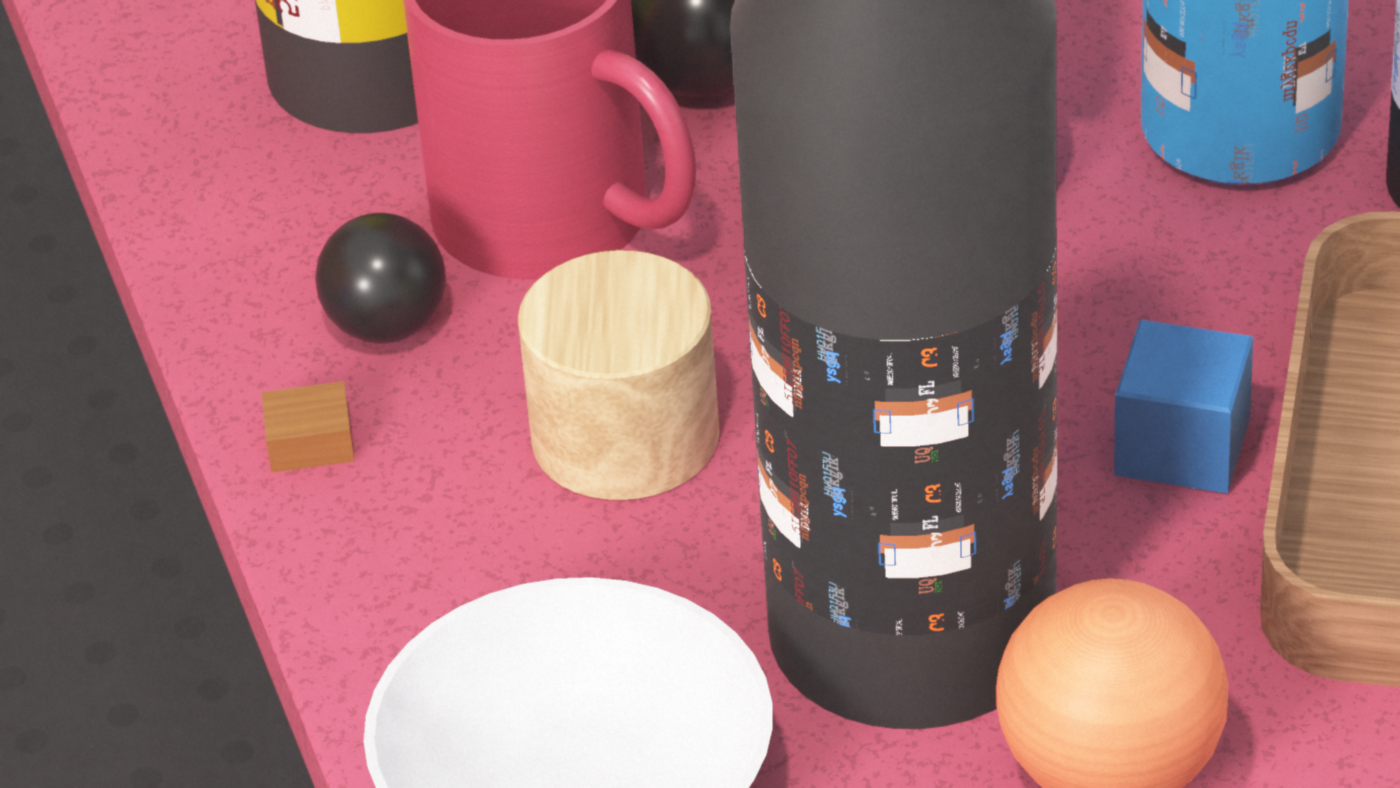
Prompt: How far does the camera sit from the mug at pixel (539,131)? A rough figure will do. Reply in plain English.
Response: The distance from the camera to the mug at pixel (539,131) comes out to 5 ft.

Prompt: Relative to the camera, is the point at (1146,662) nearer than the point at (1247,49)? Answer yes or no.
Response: Yes.

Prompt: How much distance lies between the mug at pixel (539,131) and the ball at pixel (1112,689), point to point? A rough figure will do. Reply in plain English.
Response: The straight-line distance between the mug at pixel (539,131) and the ball at pixel (1112,689) is 1 ft.

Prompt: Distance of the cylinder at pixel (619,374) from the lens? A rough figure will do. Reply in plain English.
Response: Relative to the camera, the cylinder at pixel (619,374) sits at a depth of 4 ft.

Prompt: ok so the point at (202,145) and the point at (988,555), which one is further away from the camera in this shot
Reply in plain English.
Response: Of the point at (202,145) and the point at (988,555), the camera is farther from the point at (202,145).

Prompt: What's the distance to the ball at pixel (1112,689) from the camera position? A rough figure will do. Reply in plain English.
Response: The ball at pixel (1112,689) has a depth from the camera of 4 ft.

